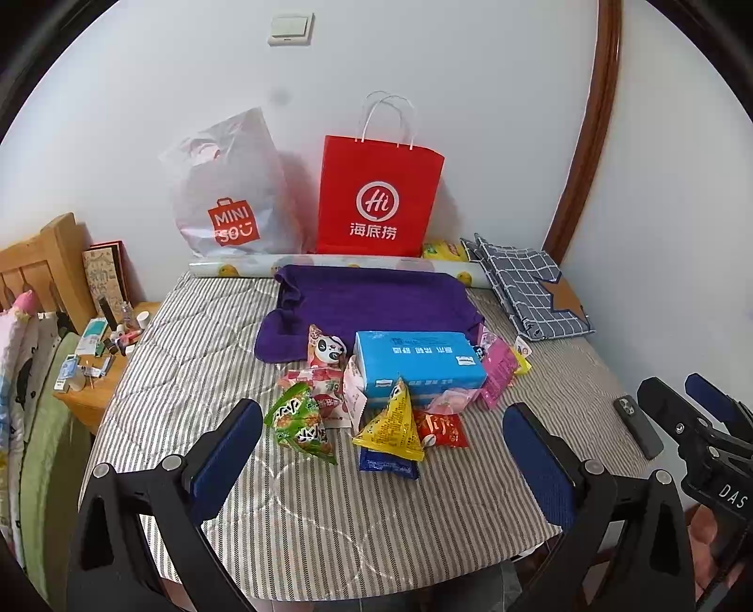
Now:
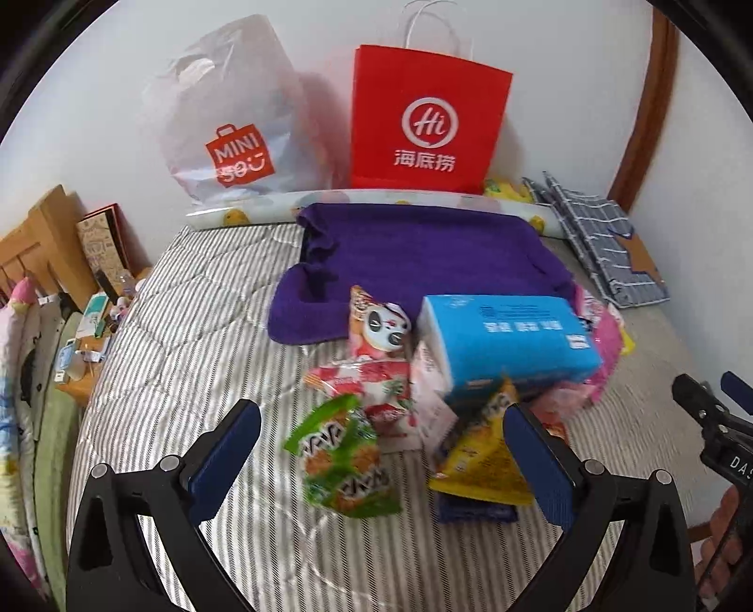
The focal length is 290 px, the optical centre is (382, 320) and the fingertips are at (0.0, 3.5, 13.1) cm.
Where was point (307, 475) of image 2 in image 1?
[277, 428]
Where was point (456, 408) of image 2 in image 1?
[369, 396]
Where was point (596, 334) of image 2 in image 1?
[488, 356]
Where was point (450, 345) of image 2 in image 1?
[367, 360]
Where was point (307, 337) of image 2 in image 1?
[281, 358]
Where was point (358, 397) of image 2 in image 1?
[310, 389]
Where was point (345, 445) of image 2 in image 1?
[300, 412]
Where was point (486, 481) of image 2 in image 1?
[387, 440]
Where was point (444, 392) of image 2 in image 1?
[362, 387]
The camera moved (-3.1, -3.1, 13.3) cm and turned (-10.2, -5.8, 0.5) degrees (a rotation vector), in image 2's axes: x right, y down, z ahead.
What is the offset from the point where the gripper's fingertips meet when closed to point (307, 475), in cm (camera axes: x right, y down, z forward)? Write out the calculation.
Same point in image 1: (277, 428)
Lens distortion: large, but it mostly cancels out here
Corrected for the turn = (277, 428) rotated by (10.2, 5.8, -0.5) degrees = (314, 371)
Shift in y = 371 − 475 = -104 px
Pixels from centre = 371 − 320 = 51 px
Depth = (focal length × move down − pixels from centre × move ahead) / shift = (290 × (-3.1) − 51 × 13.3) / (-104) = (-899 − 678.3) / (-104) = -1577.3 / (-104) = 15.2 cm
Right of the camera ≈ -4.5 cm
Down from the camera ≈ 9.3 cm
Offset = (right, down, depth) − fingertips = (-4.5, 9.3, 15.2) − (0.0, 3.5, 13.1) = (-4.5, 5.8, 2.1) cm
Between the fingers? no
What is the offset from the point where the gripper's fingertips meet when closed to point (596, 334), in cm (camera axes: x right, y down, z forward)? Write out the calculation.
Same point in image 1: (488, 356)
Lens distortion: too large to triangulate
Depth ≈ 23.0 cm
Right of the camera ≈ 21.3 cm
Down from the camera ≈ 1.3 cm
Offset = (right, down, depth) − fingertips = (21.3, 1.3, 23.0) − (0.0, 3.5, 13.1) = (21.3, -2.2, 9.9) cm
Between the fingers? no
